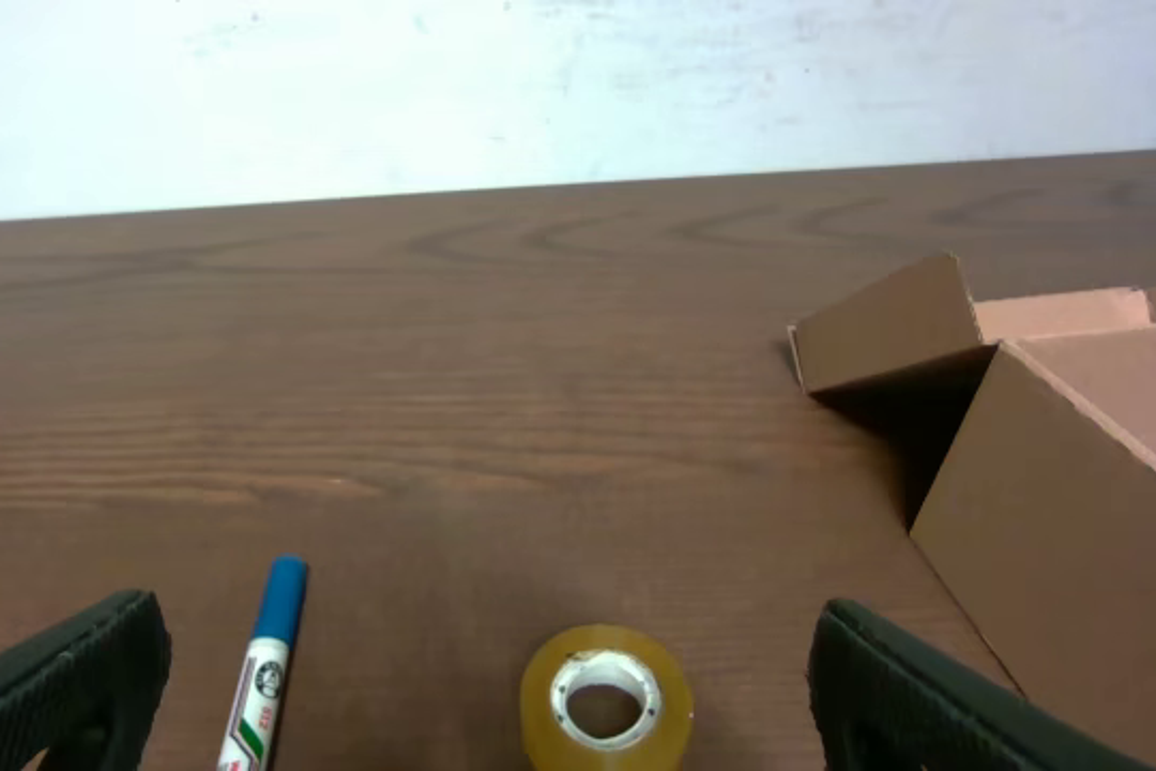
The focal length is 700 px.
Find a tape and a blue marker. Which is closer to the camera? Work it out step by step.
Tape: at (598, 654), depth: about 23.8 cm
Blue marker: at (285, 592), depth: about 27.3 cm
Comparison: 23.8 < 27.3
Answer: tape
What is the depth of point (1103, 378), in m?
0.247
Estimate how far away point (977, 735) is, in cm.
6.3
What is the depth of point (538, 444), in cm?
35.1
